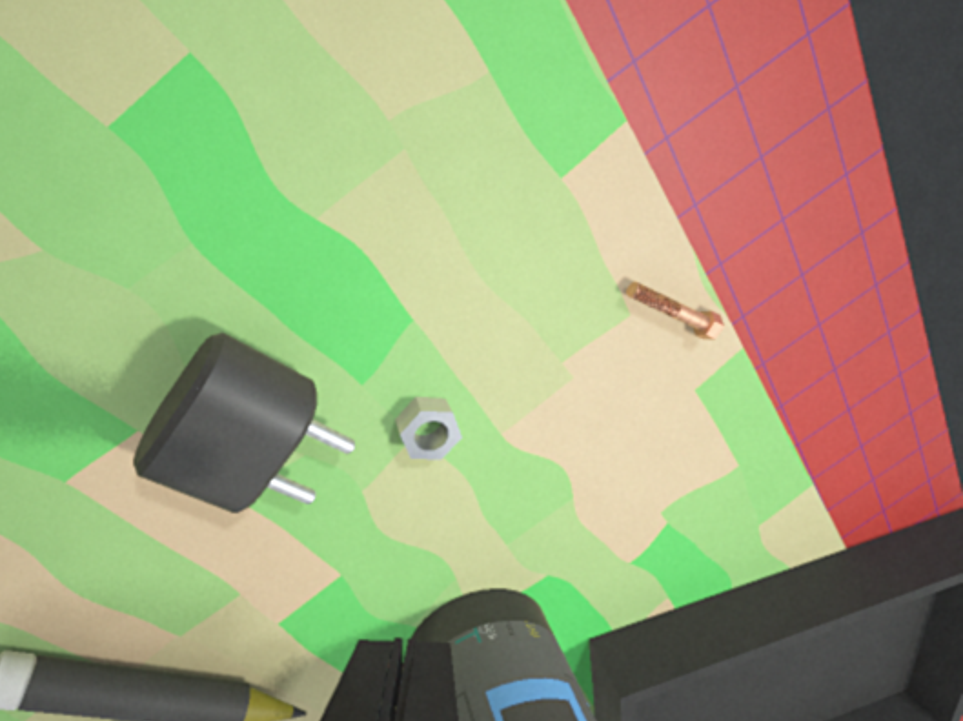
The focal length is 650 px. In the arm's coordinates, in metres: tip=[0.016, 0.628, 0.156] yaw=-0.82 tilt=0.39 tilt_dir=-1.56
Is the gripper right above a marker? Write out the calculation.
Marker: pixel (128, 694)
Spot straight below the gripper: (346, 401)
Error right in the picture ≈ -0.073 m
Error up in the picture ≈ -0.085 m
Picture right, in the arm's axes = (cos(yaw), sin(yaw)) = (cos(-0.82), sin(-0.82)) = (0.682, -0.731)
Picture up, in the arm's axes = (-sin(yaw), cos(yaw)) = (0.731, 0.682)
Move = error right * picture right + error up * picture up = -0.073 * (0.682, -0.731) + (-0.085) * (0.731, 0.682) = (-0.112, -0.005) m
New position = tip + move = (0.016, 0.628) + (-0.112, -0.005) = (-0.096, 0.623) m
Distance to move = sqrt((-0.112)^2 + (-0.005)^2) = 0.112 m
Lined up (within 0.02 m)? 0.112 >= 0.02, so no
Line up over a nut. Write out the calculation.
Nut: pixel (434, 439)
Spot straight below the gripper: (346, 401)
Error right in the picture ≈ 0.025 m
Error up in the picture ≈ -0.015 m
Picture right, in the arm's axes = (cos(yaw), sin(yaw)) = (cos(-0.82), sin(-0.82)) = (0.682, -0.731)
Picture up, in the arm's axes = (-sin(yaw), cos(yaw)) = (0.731, 0.682)
Move = error right * picture right + error up * picture up = 0.025 * (0.682, -0.731) + (-0.015) * (0.731, 0.682) = (0.006, -0.029) m
New position = tip + move = (0.016, 0.628) + (0.006, -0.029) = (0.022, 0.599) m
Distance to move = sqrt(0.006^2 + (-0.029)^2) = 0.030 m
Lined up to begin with (within 0.02 m)? 0.030 >= 0.02, so no
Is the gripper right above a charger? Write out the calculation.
Charger: pixel (232, 428)
Spot straight below the gripper: (346, 401)
Error right in the picture ≈ -0.028 m
Error up in the picture ≈ 0.011 m (as if seen from straight overhead; perspective puts the point's pixel below the landing spot)
Picture right, in the arm's axes = (cos(yaw), sin(yaw)) = (cos(-0.82), sin(-0.82)) = (0.682, -0.731)
Picture up, in the arm's axes = (-sin(yaw), cos(yaw)) = (0.731, 0.682)
Move = error right * picture right + error up * picture up = -0.028 * (0.682, -0.731) + 0.011 * (0.731, 0.682) = (-0.011, 0.028) m
New position = tip + move = (0.016, 0.628) + (-0.011, 0.028) = (0.005, 0.656) m
Distance to move = sqrt((-0.011)^2 + 0.028^2) = 0.030 m
Lined up (within 0.02 m)? 0.030 >= 0.02, so no
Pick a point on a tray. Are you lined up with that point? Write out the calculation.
Tray: pixel (789, 694)
Spot straight below the gripper: (346, 401)
Error right in the picture ≈ 0.202 m
Error up in the picture ≈ -0.194 m
Picture right, in the arm's axes = (cos(yaw), sin(yaw)) = (cos(-0.82), sin(-0.82)) = (0.682, -0.731)
Picture up, in the arm's axes = (-sin(yaw), cos(yaw)) = (0.731, 0.682)
Move = error right * picture right + error up * picture up = 0.202 * (0.682, -0.731) + (-0.194) * (0.731, 0.682) = (-0.004, -0.280) m
New position = tip + move = (0.016, 0.628) + (-0.004, -0.280) = (0.012, 0.348) m
Distance to move = sqrt((-0.004)^2 + (-0.280)^2) = 0.280 m
Lined up (within 0.02 m)? 0.280 >= 0.02, so no
